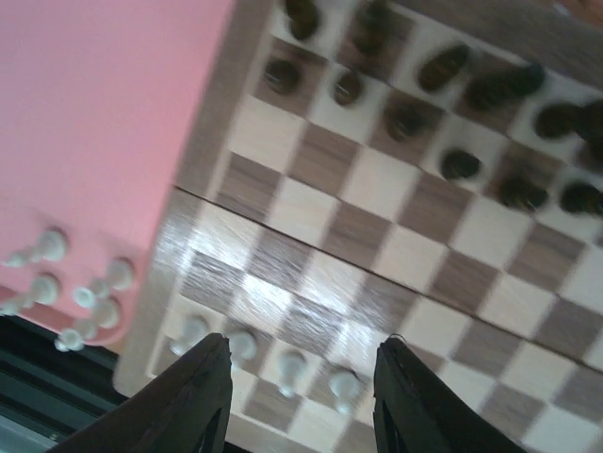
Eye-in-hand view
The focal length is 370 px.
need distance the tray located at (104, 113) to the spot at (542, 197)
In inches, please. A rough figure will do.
9 inches
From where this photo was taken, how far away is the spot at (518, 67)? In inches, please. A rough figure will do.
7 inches
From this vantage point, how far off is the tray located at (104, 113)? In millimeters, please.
216 millimeters
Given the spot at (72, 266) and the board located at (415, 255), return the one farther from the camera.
the spot at (72, 266)
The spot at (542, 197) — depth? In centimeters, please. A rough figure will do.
16 centimeters
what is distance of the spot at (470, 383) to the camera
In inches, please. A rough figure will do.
8 inches
